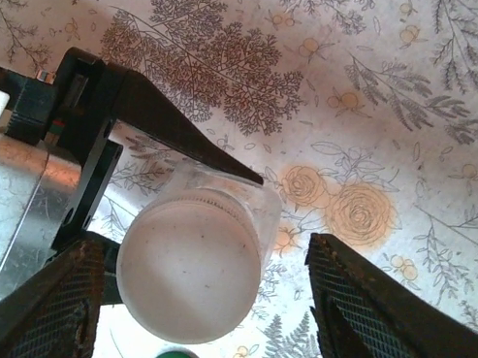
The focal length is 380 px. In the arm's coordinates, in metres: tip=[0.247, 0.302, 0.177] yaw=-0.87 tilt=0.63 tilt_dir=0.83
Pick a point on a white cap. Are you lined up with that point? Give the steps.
White cap: pixel (189, 265)
Where the gripper would land if it went straight down: (207, 252)
Gap right in the image ≈ -0.005 m
Gap up in the image ≈ -0.003 m
Image right, in the arm's axes = (cos(yaw), sin(yaw)) = (cos(-0.87), sin(-0.87)) = (0.645, -0.764)
Image up, in the arm's axes = (-sin(yaw), cos(yaw)) = (0.764, 0.645)
Move = gap right × image right + gap up × image up = -0.005 × (0.645, -0.764) + (-0.003) × (0.764, 0.645) = (-0.006, 0.002) m
Goal = tip + move = (0.247, 0.302) + (-0.006, 0.002) = (0.241, 0.304) m
Distance to move = √((-0.006)² + 0.002²) = 0.006 m
Lined up (within 0.02 m)? 0.006 < 0.02, so yes
